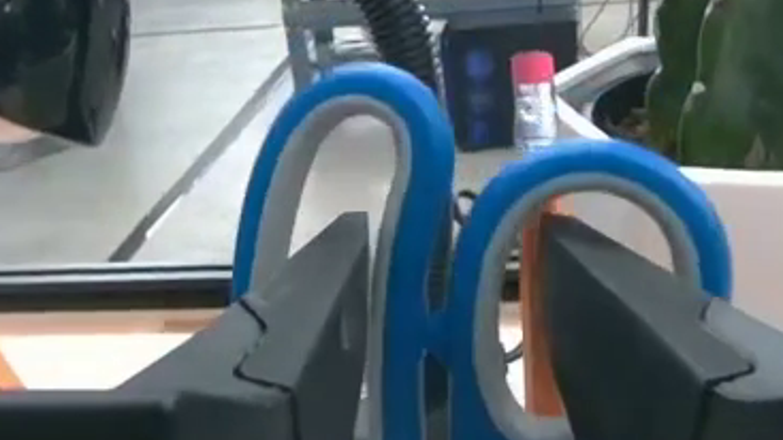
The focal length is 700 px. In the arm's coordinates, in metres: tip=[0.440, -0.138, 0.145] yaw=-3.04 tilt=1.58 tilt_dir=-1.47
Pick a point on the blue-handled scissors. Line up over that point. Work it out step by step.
Blue-handled scissors: at (464, 265)
Where the gripper would land: (468, 248)
Error right in the picture: about -0.001 m
Error up in the picture: about -0.004 m
Picture right, in the arm's axes = (cos(yaw), sin(yaw)) = (cos(-3.04), sin(-3.04)) = (-0.995, -0.101)
Picture up, in the arm's axes = (-sin(yaw), cos(yaw)) = (0.101, -0.995)
Move = error right * picture right + error up * picture up = -0.001 * (-0.995, -0.101) + (-0.004) * (0.101, -0.995) = (0.001, 0.004) m
Target = tip + move = (0.440, -0.138) + (0.001, 0.004) = (0.441, -0.134) m
Distance to move = sqrt(0.001^2 + 0.004^2) = 0.004 m
Already lined up (within 0.02 m)? 0.004 < 0.02, so yes
